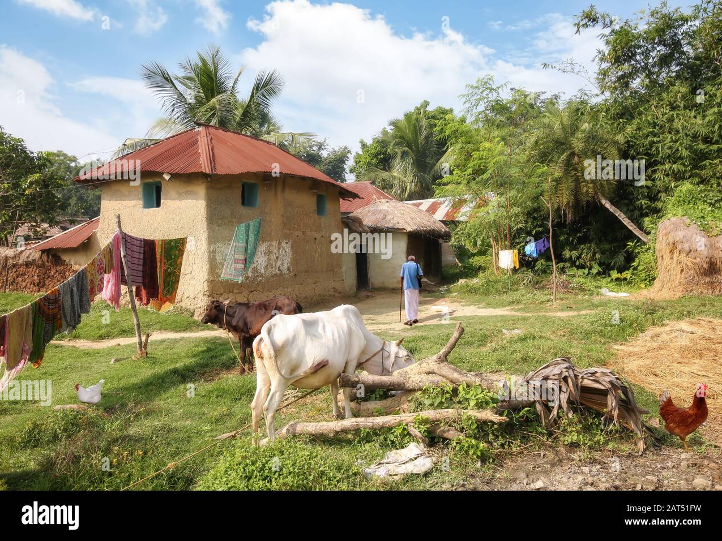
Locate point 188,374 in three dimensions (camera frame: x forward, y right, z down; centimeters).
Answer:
(780, -283, 171)

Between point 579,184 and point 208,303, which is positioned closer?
point 208,303

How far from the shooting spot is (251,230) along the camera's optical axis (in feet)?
37.6

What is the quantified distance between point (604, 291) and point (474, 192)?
19.0 feet

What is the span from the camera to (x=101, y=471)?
4.44 meters

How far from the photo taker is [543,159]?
54.0 feet

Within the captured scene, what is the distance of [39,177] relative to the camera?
1601cm

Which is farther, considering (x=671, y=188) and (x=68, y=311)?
(x=671, y=188)

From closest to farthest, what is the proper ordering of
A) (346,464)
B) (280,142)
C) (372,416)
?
1. (346,464)
2. (372,416)
3. (280,142)

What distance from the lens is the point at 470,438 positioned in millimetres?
4562

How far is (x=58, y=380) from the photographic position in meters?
7.63

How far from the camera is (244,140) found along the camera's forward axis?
51.0 ft

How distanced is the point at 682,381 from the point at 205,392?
22.0 ft

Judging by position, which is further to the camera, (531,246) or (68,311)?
(531,246)

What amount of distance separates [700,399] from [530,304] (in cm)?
962

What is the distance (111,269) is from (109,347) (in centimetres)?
216

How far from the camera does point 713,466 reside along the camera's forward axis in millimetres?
4388

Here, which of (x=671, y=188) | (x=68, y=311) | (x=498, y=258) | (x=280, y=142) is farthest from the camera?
(x=280, y=142)

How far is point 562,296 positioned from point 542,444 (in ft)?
35.4

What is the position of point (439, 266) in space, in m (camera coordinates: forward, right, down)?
(23.04, 3.82, -0.21)

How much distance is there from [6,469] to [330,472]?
309cm

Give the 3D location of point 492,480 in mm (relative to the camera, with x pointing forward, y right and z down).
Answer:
(4245, 1180, 1881)

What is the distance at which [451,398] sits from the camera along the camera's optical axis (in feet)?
17.0
